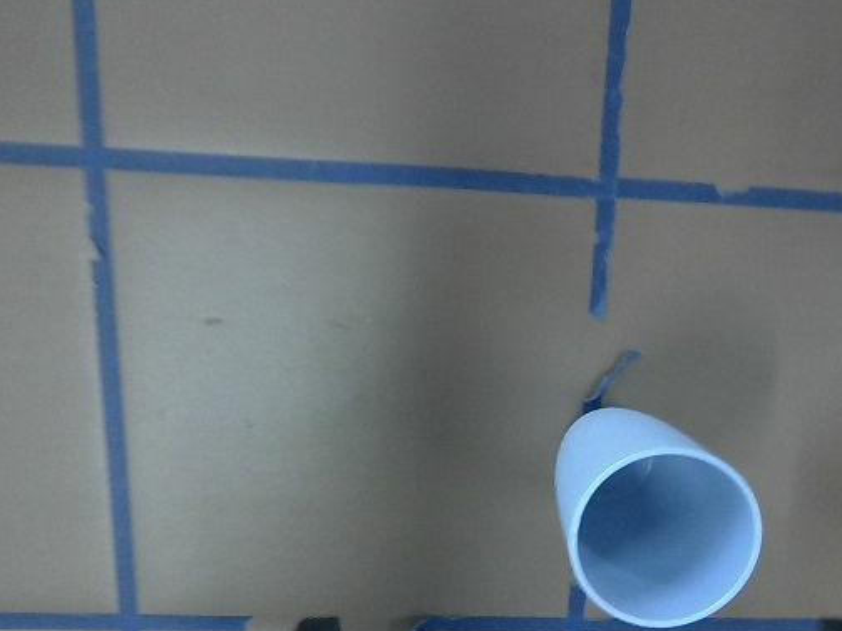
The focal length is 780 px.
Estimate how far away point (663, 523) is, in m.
0.381
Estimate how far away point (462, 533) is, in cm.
41.4
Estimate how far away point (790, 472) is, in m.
0.421
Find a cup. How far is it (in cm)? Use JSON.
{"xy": [662, 523], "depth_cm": 38.2}
